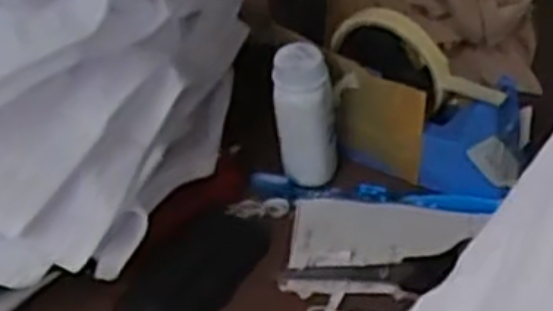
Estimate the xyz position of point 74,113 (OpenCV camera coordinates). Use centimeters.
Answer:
(-10.9, -2.2, 53.5)

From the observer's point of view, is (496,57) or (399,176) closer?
(399,176)

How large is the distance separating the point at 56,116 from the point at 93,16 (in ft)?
0.200

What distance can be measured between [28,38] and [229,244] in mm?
215

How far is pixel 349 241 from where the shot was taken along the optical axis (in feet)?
2.093

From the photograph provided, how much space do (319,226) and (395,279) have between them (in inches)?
2.71

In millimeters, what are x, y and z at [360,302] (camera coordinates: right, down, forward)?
(53, 93, 605)

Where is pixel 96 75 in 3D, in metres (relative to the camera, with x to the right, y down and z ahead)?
(-0.098, -0.043, 0.543)

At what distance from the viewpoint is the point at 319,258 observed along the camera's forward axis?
0.632m

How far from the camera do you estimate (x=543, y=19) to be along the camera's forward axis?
1711 mm

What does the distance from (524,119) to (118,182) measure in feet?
0.929

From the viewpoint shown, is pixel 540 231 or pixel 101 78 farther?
pixel 101 78

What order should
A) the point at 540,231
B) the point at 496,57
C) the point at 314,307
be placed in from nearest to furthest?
the point at 540,231, the point at 314,307, the point at 496,57

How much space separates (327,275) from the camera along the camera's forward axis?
2.037ft

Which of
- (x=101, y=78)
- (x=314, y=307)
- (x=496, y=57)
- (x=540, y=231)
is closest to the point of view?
(x=540, y=231)

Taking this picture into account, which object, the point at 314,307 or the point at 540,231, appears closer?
the point at 540,231

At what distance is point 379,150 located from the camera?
0.687 m

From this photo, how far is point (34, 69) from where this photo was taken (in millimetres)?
508

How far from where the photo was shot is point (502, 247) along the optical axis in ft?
1.417

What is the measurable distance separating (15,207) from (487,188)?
308mm

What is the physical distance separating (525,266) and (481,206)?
0.235 meters

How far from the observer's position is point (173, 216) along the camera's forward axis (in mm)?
645

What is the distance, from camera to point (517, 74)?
869 mm
